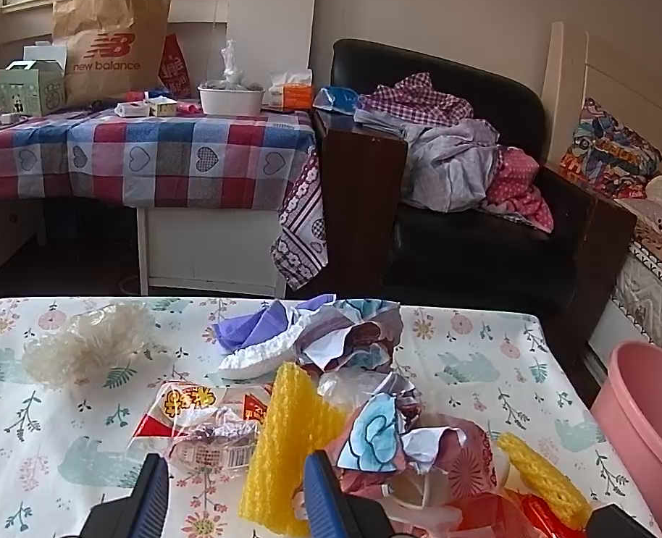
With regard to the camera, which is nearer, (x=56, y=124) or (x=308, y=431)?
(x=308, y=431)

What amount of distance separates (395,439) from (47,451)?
199mm

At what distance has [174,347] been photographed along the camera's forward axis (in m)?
0.32

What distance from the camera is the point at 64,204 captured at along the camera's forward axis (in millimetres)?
1401

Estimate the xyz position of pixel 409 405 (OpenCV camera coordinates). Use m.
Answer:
(0.039, 0.062, 0.202)

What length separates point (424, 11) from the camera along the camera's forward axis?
1.45m

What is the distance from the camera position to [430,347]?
14.95 inches

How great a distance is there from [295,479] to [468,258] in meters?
0.94

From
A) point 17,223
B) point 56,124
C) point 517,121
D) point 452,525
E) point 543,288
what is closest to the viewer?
point 452,525

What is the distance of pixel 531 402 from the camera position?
342 mm

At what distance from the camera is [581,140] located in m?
1.47

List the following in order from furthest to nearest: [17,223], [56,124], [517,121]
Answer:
[517,121], [17,223], [56,124]

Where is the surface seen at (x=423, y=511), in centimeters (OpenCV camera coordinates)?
(4.7, 10.7, 18.0)

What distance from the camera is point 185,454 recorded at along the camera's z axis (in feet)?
0.77

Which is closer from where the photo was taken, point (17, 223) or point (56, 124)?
point (56, 124)

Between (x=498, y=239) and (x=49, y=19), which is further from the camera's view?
(x=49, y=19)

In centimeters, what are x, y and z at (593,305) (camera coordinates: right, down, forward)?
(79.3, 6.8, 116.8)

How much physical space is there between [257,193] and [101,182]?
0.36 m

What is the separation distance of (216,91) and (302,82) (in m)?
0.33

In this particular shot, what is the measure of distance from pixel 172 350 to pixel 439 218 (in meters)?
0.89

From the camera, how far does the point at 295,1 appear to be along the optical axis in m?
1.32

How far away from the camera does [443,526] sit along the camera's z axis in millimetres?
177

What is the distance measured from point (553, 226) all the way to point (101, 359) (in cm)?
129.1
